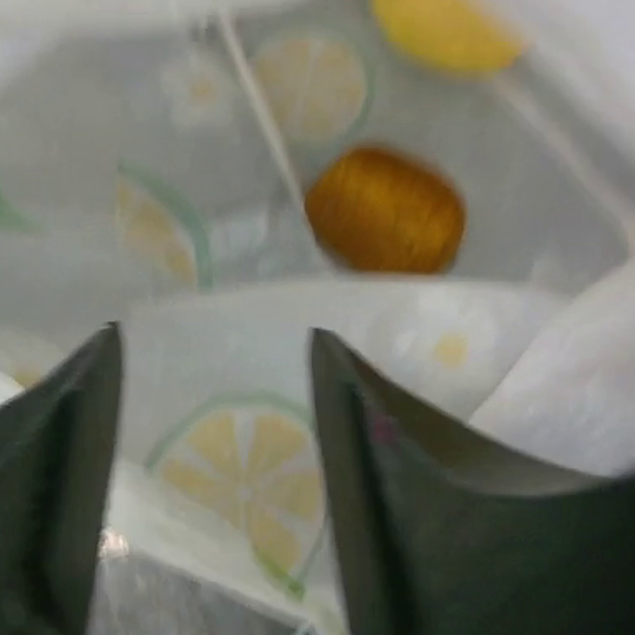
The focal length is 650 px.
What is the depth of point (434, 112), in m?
0.312
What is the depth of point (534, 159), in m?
0.308
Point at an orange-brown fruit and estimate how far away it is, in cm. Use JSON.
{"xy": [385, 212], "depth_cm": 28.7}
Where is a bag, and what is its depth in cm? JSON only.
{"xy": [159, 50], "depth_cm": 31.3}
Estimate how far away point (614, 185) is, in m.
0.306
